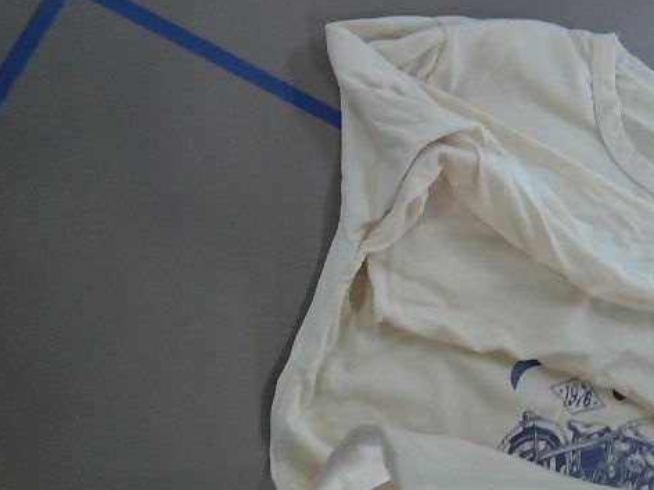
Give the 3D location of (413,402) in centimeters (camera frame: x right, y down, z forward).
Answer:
(4.8, 8.7, 35.8)

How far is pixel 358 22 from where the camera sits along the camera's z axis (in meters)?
0.378

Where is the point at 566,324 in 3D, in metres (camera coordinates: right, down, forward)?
(0.144, 0.048, 0.383)

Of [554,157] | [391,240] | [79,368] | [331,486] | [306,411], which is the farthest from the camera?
[554,157]

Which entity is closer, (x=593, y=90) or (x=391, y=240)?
(x=391, y=240)

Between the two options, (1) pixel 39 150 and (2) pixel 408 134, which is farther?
(2) pixel 408 134

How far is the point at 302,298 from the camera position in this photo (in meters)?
0.352

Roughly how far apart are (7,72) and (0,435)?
176mm

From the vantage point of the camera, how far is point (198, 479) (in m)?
0.328

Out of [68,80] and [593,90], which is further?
[593,90]

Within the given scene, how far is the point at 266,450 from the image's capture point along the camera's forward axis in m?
0.338

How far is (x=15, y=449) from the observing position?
0.312 metres

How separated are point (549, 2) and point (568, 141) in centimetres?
10.0

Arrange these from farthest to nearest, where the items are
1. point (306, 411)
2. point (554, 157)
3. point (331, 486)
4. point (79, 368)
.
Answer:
point (554, 157) → point (306, 411) → point (79, 368) → point (331, 486)

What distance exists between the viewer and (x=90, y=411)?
32.1cm

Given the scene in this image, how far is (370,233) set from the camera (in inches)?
14.38

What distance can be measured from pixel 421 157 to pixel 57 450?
24.1 cm

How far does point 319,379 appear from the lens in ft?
1.143

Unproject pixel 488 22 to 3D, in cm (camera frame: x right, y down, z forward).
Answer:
(10.2, -14.0, 39.6)

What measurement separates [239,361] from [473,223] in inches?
6.17

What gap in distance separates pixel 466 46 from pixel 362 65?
2.80 inches

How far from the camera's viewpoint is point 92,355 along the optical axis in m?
0.325

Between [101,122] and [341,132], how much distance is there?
0.421 ft
